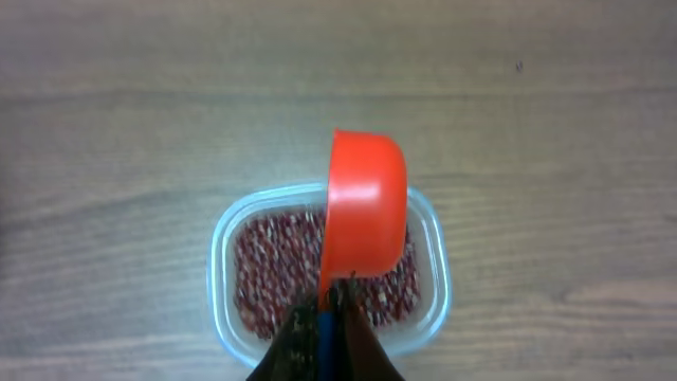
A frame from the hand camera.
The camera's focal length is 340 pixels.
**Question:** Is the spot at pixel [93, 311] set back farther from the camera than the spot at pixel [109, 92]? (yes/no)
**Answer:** No.

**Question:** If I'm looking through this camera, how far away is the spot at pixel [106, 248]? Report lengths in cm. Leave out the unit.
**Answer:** 28.1

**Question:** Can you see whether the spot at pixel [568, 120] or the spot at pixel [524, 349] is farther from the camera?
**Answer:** spot at pixel [568, 120]

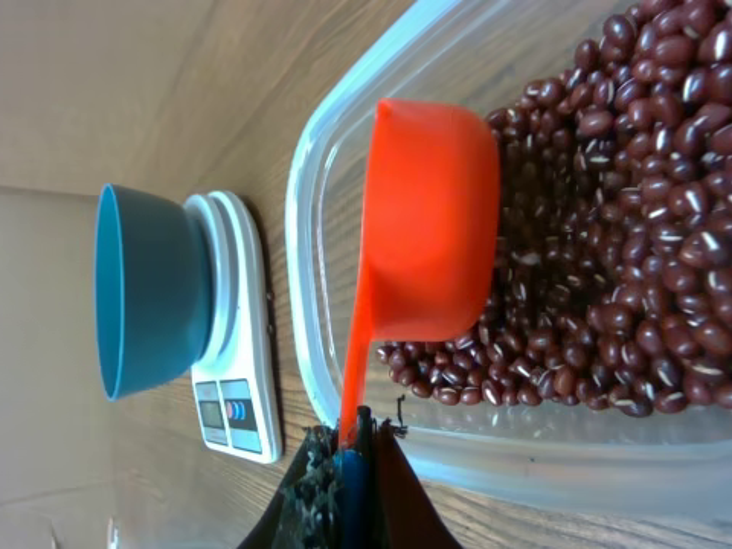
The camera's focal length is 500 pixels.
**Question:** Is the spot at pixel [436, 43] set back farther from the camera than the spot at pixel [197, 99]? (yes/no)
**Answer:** No.

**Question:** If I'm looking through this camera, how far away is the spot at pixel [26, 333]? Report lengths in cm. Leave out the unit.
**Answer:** 101.0

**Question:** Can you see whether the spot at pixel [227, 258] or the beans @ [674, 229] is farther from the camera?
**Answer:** spot at pixel [227, 258]

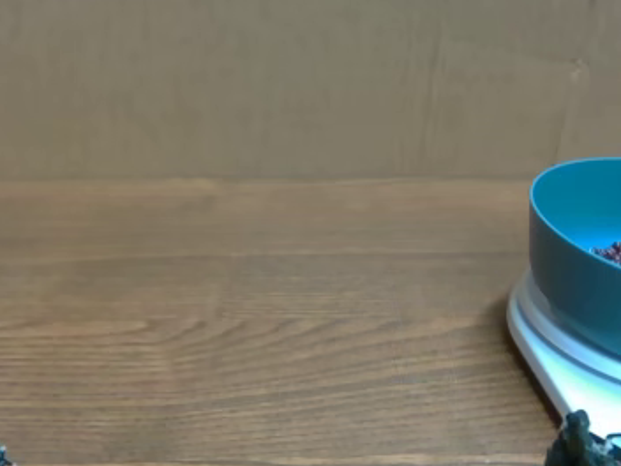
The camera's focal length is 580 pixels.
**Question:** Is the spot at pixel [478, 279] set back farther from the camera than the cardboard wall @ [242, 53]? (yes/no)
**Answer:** No.

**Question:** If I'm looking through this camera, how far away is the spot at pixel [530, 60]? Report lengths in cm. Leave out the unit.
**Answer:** 58.5

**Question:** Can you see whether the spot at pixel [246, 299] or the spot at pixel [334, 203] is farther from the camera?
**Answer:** spot at pixel [334, 203]

